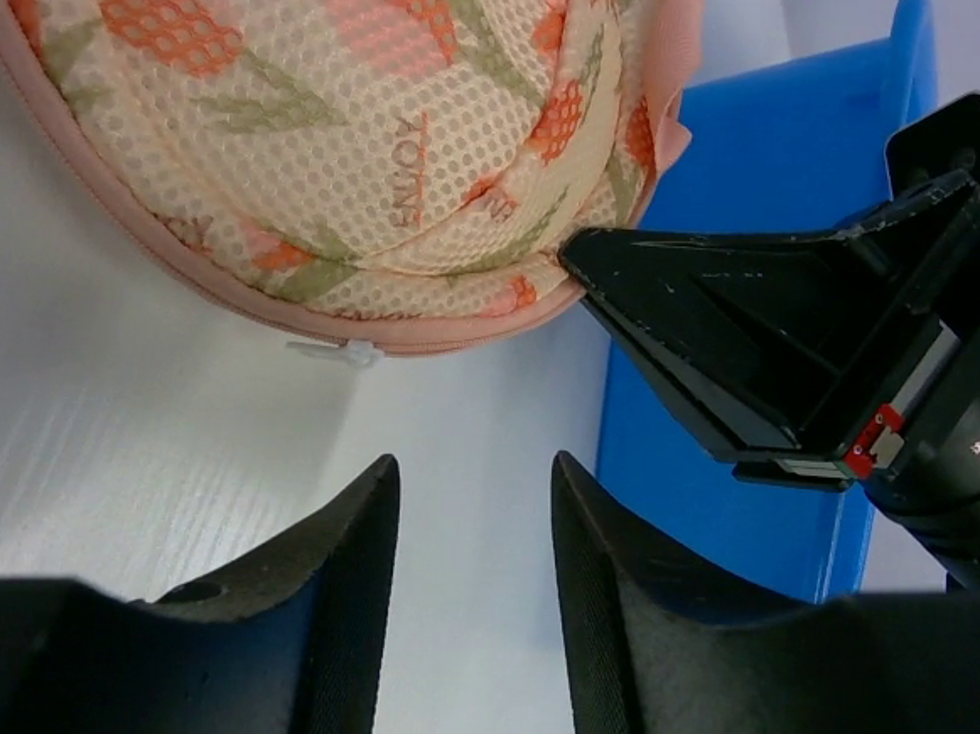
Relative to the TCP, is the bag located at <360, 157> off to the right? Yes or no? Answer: No
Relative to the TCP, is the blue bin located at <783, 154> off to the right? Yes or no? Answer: Yes
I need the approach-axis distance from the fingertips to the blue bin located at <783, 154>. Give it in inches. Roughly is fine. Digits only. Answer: 8
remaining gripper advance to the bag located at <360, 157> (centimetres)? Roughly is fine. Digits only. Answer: 4
